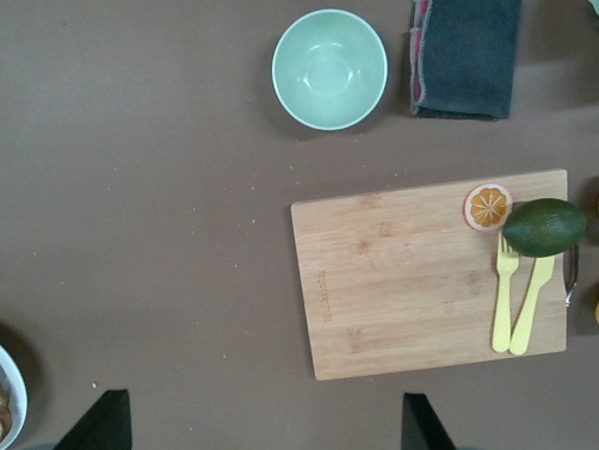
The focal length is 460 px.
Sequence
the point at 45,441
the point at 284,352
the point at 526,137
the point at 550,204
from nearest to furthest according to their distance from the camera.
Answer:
the point at 550,204, the point at 526,137, the point at 284,352, the point at 45,441

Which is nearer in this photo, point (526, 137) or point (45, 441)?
point (526, 137)

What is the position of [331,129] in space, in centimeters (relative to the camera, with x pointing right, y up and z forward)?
(3.4, 10.2, 49.6)

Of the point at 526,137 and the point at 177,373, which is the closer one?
the point at 526,137

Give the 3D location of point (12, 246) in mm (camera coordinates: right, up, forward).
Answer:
(-368, -28, 589)

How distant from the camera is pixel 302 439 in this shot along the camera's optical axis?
640mm

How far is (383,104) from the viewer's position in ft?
1.77

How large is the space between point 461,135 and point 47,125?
1.619ft

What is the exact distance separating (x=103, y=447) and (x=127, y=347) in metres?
0.53

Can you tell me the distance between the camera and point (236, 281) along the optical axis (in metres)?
0.59

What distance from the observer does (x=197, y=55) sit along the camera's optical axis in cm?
53.3

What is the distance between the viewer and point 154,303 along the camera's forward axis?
0.60 metres

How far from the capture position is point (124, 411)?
143 mm

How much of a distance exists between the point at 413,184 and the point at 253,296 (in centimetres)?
24.5

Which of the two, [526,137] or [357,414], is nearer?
[526,137]

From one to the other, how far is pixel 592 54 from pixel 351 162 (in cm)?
29.7

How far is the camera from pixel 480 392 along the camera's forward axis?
2.020 ft

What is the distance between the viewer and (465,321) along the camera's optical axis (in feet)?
1.91

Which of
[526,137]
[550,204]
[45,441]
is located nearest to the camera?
[550,204]

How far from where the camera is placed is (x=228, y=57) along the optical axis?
0.53 meters

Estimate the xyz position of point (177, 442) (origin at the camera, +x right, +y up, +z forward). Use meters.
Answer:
(-0.174, -0.309, 0.646)

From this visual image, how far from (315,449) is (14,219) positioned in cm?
50.5

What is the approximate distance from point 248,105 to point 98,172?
0.20 m
